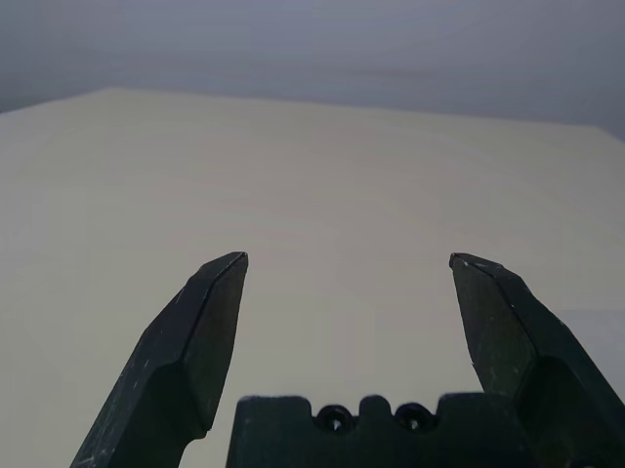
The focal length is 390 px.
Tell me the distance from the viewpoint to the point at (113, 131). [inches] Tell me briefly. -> Depth: 28.2 inches.
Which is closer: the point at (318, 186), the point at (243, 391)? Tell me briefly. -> It looks like the point at (243, 391) is nearer.
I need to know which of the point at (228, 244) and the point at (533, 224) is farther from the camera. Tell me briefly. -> It would be the point at (533, 224).
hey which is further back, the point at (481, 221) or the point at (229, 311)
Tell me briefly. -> The point at (481, 221) is further away.
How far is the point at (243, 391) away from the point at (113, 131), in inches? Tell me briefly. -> Estimated: 25.8 inches.
